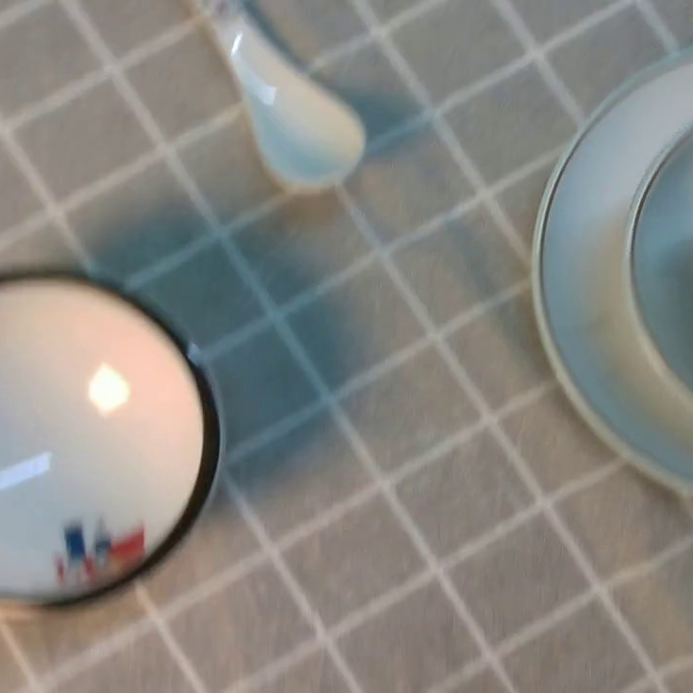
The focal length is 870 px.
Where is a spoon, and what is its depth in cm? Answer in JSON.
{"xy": [308, 128], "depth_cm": 32.0}
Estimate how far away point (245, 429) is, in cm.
32.3
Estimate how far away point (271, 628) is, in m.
0.320
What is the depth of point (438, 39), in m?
0.337
